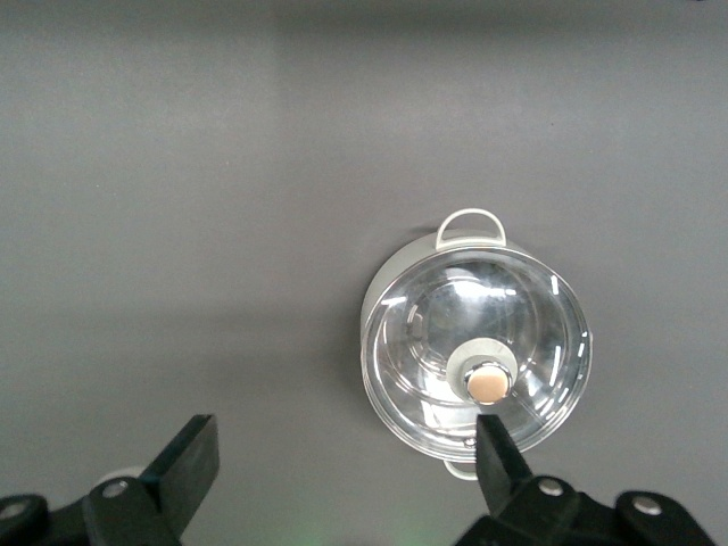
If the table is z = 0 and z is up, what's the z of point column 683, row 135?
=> 0.000 m.
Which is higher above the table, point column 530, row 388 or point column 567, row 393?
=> Point column 567, row 393.
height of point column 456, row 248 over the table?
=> 0.125 m.
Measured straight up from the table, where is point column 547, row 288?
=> 0.116 m.
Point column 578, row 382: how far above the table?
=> 0.119 m.
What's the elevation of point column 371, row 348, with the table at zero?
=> 0.129 m.
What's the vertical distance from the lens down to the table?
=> 0.562 m.
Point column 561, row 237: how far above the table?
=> 0.000 m.
